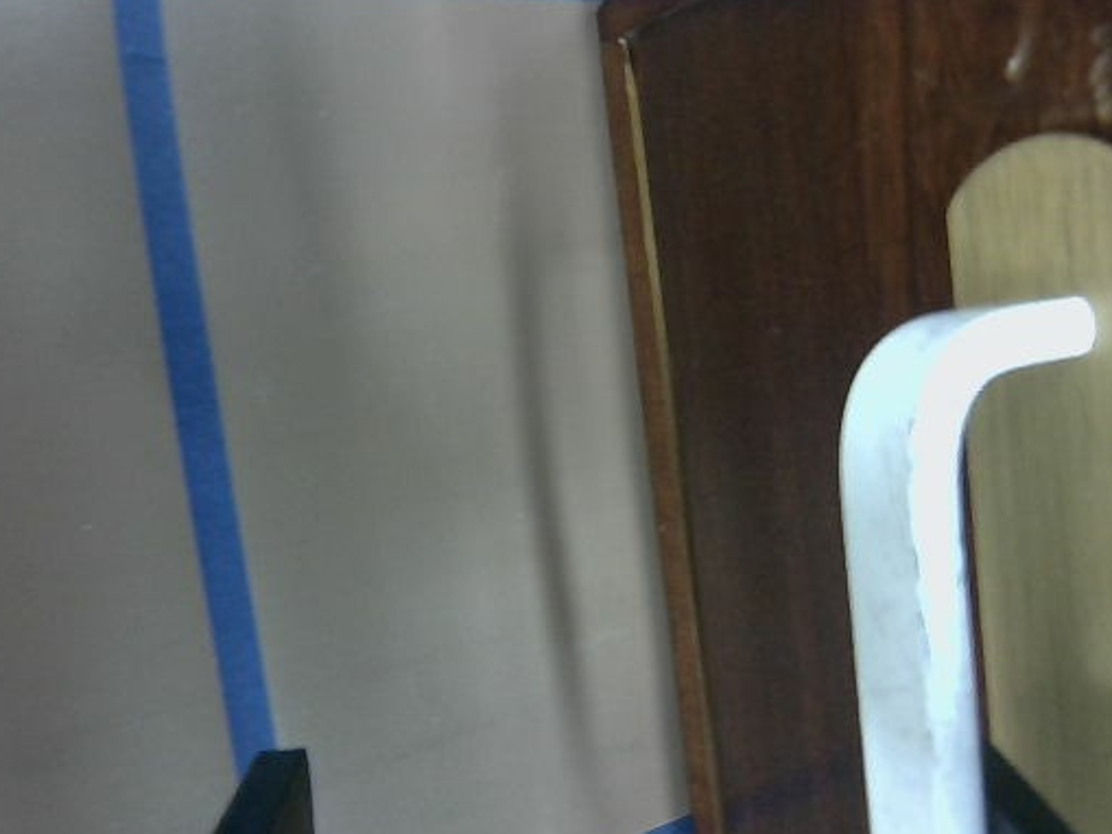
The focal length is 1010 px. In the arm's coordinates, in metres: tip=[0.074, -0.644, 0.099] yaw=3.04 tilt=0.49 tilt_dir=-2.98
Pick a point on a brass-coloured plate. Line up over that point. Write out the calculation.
Brass-coloured plate: at (1075, 466)
Spot straight below the gripper: (398, 643)
Gap right in the picture ~ 0.056 m
Gap up in the picture ~ 0.046 m
Picture right, in the arm's axes = (cos(yaw), sin(yaw)) = (cos(3.04), sin(3.04)) = (-0.995, 0.101)
Picture up, in the arm's axes = (-sin(yaw), cos(yaw)) = (-0.101, -0.995)
Move = gap right * picture right + gap up * picture up = 0.056 * (-0.995, 0.101) + 0.046 * (-0.101, -0.995) = (-0.060, -0.040) m
New position = tip + move = (0.074, -0.644) + (-0.060, -0.040) = (0.014, -0.684) m
Distance to move = sqrt((-0.060)**2 + (-0.040)**2) = 0.072 m
Lined up to begin with (within 0.02 m)? 0.072 >= 0.02, so no
